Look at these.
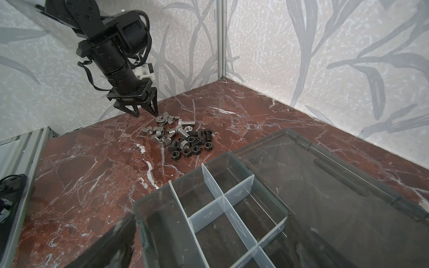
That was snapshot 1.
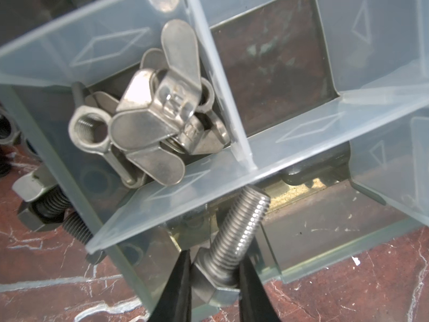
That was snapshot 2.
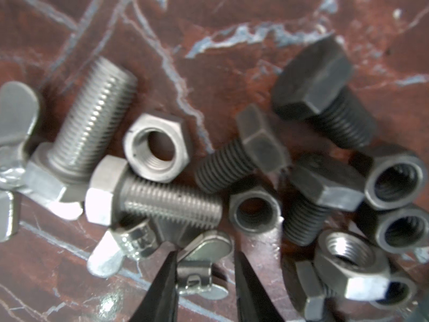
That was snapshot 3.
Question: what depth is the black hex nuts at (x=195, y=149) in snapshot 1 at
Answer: 38.5 centimeters.

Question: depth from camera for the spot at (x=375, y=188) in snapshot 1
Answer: Close to 28.5 centimeters.

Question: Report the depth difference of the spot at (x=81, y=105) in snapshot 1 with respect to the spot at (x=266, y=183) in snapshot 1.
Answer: 23.2 centimeters, approximately.

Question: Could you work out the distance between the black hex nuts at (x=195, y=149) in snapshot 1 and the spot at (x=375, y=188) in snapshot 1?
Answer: Best guess: 37.0 centimeters.

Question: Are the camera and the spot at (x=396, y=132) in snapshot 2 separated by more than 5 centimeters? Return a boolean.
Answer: true

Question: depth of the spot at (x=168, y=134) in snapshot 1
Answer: The spot at (x=168, y=134) in snapshot 1 sits about 44.3 centimeters away.

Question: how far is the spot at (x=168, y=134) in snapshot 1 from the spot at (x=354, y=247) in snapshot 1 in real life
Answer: Just about 42.9 centimeters.

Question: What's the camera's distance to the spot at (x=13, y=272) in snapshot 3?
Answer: Its depth is about 11.2 centimeters.

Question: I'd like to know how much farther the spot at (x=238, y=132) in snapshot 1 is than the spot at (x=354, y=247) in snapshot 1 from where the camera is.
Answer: Roughly 21.2 centimeters.

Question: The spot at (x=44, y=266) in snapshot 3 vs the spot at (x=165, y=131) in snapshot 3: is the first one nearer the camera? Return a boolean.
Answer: false

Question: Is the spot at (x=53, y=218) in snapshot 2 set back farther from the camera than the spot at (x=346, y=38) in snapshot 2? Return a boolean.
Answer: true

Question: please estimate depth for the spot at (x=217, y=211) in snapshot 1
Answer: Roughly 25.0 centimeters.

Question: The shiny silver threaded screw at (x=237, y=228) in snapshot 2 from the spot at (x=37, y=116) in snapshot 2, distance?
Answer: Around 9.4 centimeters.

